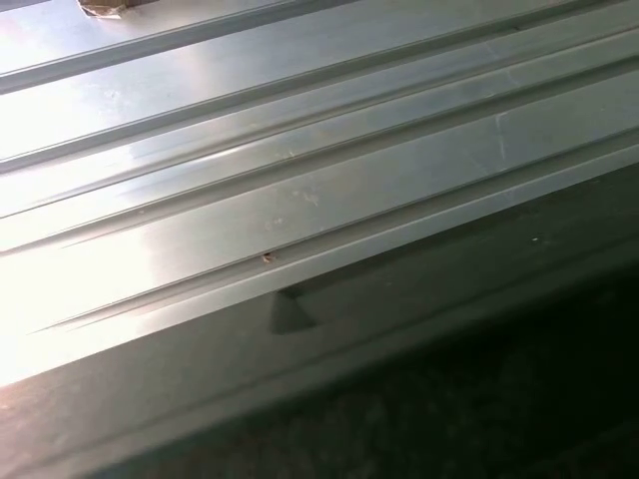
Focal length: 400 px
The image puts the spot at (580, 160) at a depth of 0.22 m.
Relative to the camera, the spot at (356, 210) sits at a depth of 0.21 m.
From the viewpoint of this photo, the spot at (139, 134) is 0.19 m away.
The range from the camera to the spot at (527, 69) is 0.21 m.
